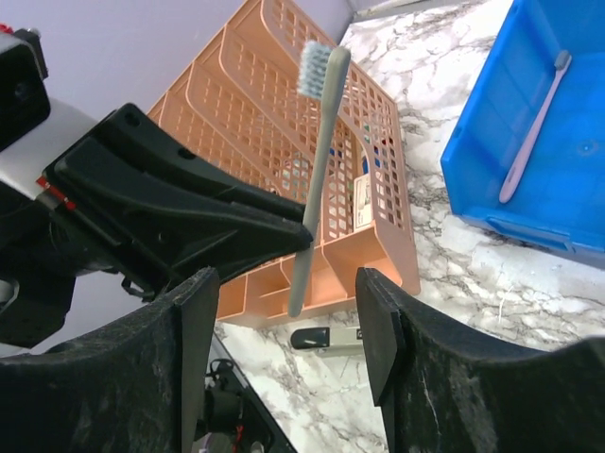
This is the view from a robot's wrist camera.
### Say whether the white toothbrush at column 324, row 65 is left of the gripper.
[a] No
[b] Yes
[a]

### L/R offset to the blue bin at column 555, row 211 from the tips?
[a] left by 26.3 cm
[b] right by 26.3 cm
[b]

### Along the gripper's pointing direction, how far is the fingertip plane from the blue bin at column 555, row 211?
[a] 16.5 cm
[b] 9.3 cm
[a]

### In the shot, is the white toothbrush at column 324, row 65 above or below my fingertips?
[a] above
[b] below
[a]

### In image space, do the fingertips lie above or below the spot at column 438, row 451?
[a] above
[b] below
[a]

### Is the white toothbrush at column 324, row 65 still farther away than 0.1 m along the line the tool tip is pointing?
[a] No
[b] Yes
[a]

